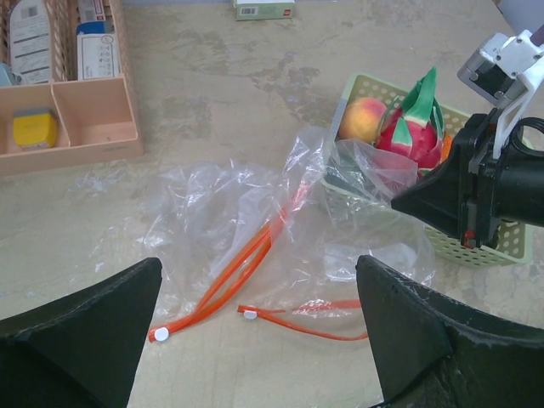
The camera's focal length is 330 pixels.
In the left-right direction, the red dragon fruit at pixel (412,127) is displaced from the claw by 185 mm to the right.
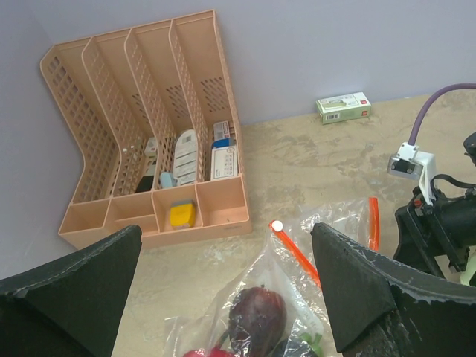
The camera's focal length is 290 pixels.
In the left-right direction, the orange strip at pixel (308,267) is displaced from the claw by 100 mm to the right.
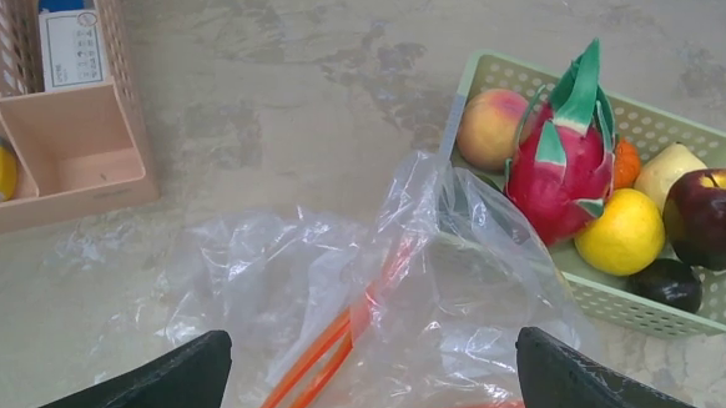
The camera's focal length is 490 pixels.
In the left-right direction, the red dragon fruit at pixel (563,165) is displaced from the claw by 144 mm to the right.
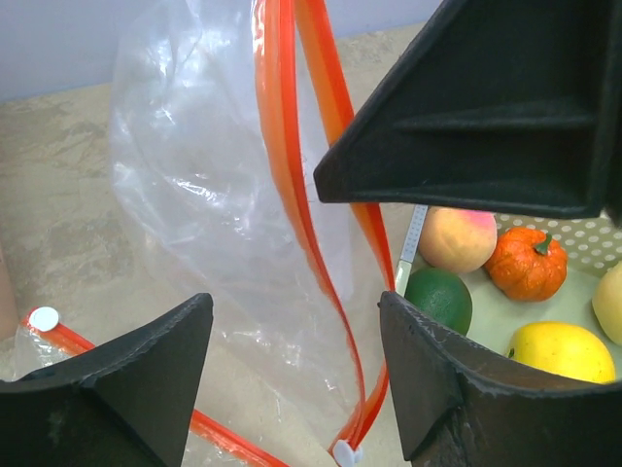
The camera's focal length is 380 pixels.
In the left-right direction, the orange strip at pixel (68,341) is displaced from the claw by 149 mm to the left.
